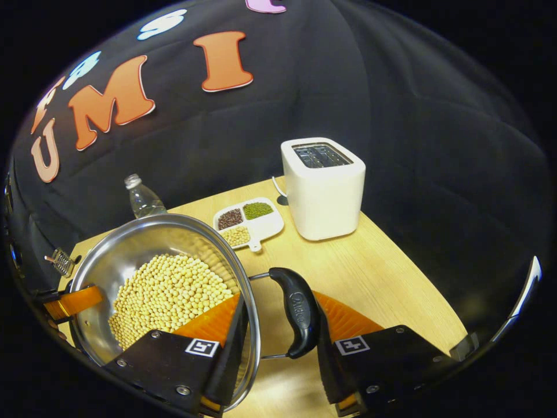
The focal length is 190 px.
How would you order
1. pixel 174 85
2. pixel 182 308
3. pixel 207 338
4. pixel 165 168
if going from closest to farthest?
pixel 207 338
pixel 182 308
pixel 174 85
pixel 165 168

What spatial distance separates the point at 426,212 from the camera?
21.54 inches

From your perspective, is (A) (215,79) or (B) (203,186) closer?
(A) (215,79)

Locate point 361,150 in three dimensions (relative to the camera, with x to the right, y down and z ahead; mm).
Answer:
(353, -283, 703)

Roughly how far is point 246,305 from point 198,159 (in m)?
0.550

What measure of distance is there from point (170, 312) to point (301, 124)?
2.122ft

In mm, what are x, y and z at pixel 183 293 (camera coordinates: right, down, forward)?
(-108, 109, 171)

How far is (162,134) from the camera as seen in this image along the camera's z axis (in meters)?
0.456

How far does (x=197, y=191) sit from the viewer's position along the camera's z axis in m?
0.590

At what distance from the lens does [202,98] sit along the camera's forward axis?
1.432 feet

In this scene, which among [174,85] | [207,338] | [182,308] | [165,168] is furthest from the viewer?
[165,168]

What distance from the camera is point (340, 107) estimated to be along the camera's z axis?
555mm

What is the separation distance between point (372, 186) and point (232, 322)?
0.837 m

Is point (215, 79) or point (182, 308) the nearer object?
point (182, 308)

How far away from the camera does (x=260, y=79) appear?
450 mm

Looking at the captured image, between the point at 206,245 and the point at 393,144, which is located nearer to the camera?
the point at 206,245

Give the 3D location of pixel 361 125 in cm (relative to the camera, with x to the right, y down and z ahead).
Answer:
(33.5, -38.3, 62.4)

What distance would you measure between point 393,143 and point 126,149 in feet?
3.078

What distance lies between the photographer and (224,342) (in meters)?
0.071

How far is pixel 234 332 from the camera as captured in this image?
3.22 inches

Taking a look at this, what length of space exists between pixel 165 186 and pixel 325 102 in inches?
25.21

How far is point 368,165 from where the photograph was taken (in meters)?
0.736

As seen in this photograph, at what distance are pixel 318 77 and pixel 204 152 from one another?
486mm
